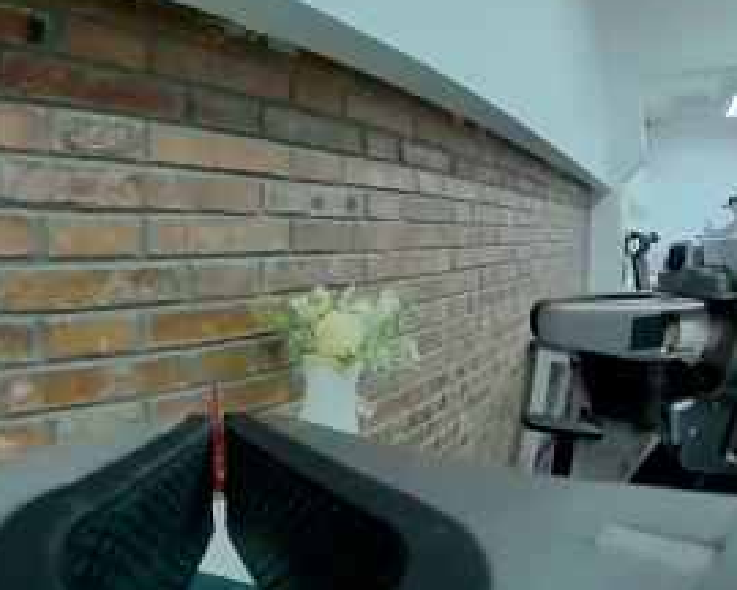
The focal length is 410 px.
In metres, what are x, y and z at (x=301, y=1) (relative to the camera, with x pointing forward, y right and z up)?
(0.409, -0.056, 0.340)

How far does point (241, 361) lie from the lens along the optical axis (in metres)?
0.580

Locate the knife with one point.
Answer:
(219, 446)

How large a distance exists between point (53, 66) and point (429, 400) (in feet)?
3.390

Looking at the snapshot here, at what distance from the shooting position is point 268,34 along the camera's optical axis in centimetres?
49.0

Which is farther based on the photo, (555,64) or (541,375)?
(541,375)

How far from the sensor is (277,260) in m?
0.609

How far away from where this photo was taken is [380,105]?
78.0cm

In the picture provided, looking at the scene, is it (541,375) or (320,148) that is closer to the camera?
(320,148)

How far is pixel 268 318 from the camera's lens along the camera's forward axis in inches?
24.06

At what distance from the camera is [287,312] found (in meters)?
0.552

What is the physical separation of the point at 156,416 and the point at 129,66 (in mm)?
447

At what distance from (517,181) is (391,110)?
80.2 cm

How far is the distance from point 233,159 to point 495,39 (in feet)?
2.424

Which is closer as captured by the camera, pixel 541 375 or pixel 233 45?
pixel 233 45

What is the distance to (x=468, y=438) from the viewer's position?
1.337m

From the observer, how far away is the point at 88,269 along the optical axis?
1.253 feet

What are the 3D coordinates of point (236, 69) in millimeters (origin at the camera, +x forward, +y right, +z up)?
(501, -168, 315)
